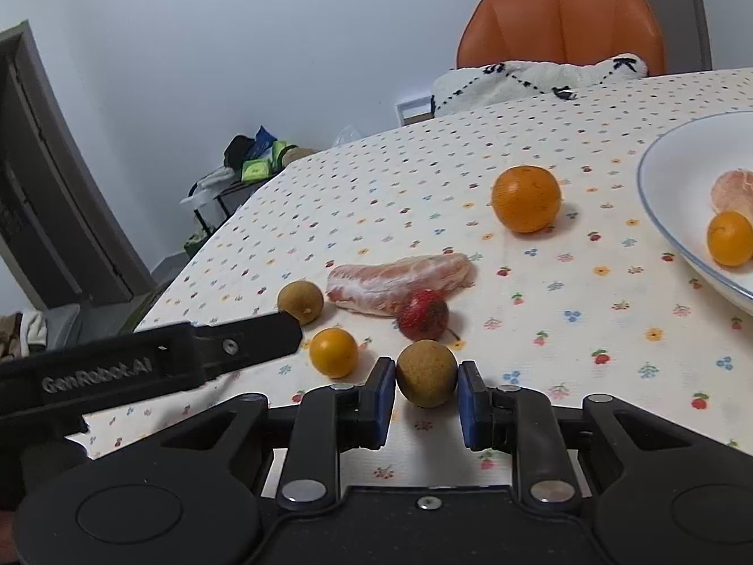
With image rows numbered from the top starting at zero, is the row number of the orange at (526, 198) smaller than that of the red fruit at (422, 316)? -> Yes.
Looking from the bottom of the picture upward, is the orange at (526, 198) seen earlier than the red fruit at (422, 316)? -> No.
